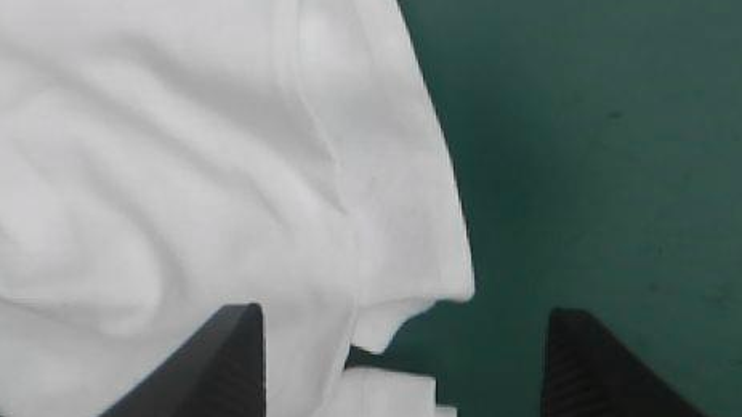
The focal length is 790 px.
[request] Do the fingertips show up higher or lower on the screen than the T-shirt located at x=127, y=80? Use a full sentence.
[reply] The fingertips are lower in the picture.
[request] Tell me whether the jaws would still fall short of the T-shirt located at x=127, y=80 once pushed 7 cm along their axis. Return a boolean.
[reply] True
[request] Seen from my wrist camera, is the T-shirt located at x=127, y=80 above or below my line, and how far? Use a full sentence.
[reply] In the end effector's frame, the T-shirt located at x=127, y=80's up/down displacement from the approach line is 0.4 cm up.
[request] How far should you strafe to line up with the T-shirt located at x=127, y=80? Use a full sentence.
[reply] Measured sideways from the fingers, the position of the T-shirt located at x=127, y=80 is 8.9 cm to the left.
